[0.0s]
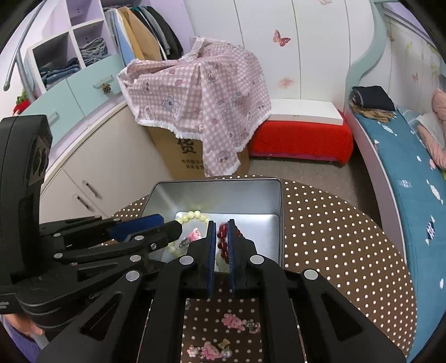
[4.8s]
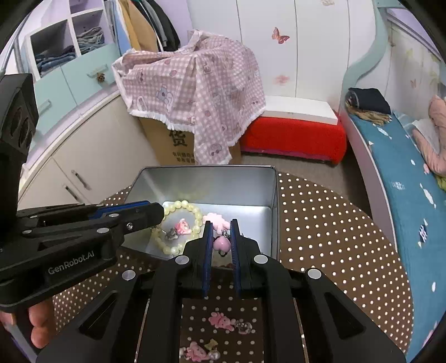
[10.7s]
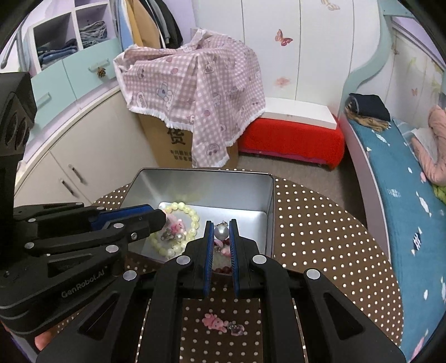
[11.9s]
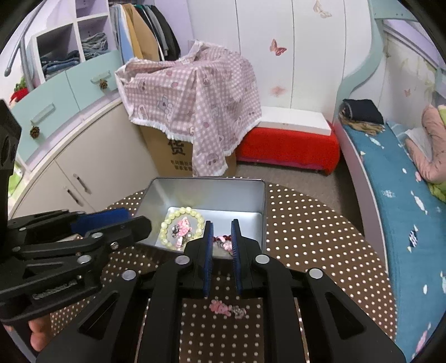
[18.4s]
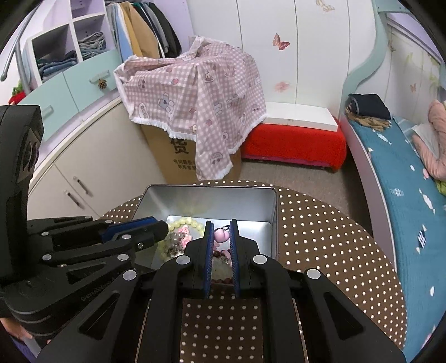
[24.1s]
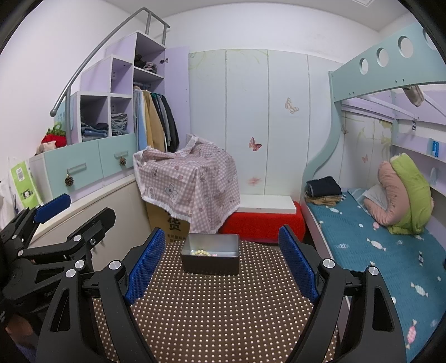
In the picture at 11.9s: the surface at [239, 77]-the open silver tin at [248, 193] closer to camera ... the open silver tin at [248, 193]
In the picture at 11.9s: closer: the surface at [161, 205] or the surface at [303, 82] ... the surface at [161, 205]
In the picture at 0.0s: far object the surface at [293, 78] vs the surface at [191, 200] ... the surface at [293, 78]
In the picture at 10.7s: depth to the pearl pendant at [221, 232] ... 12.5 cm
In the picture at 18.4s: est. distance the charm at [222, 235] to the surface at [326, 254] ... 13.7 cm
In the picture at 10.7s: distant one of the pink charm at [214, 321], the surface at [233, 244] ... the pink charm at [214, 321]
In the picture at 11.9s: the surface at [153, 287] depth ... 6.3 cm
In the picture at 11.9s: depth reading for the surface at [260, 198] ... 21.1 cm
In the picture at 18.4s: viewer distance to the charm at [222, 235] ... 12.3 cm
